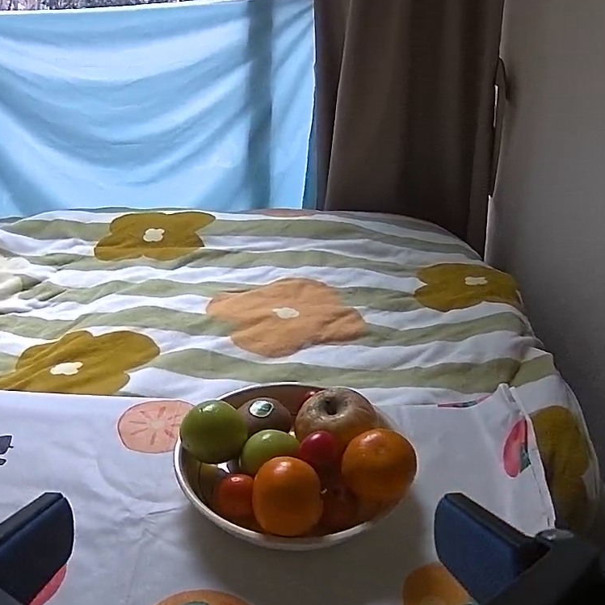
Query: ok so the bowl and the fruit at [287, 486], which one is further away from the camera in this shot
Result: the bowl
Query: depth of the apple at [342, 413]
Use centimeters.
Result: approximately 49.3 centimetres
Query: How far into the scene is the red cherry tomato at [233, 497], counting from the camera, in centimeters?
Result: approximately 45.5 centimetres
